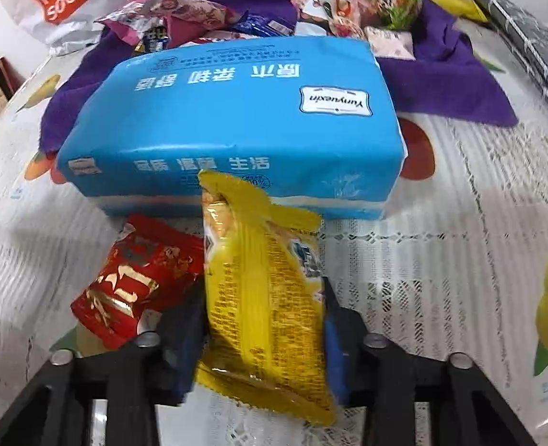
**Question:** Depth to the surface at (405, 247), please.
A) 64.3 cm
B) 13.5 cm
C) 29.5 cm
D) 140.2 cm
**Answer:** B

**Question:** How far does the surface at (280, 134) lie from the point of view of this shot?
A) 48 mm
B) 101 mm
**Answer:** B

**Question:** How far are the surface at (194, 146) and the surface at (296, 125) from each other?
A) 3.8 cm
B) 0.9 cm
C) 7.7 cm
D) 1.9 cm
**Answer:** A

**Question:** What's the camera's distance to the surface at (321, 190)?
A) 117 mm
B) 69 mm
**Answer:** A

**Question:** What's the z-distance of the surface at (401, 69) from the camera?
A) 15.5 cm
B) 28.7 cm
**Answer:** A

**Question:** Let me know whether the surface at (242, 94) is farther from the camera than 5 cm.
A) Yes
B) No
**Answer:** A

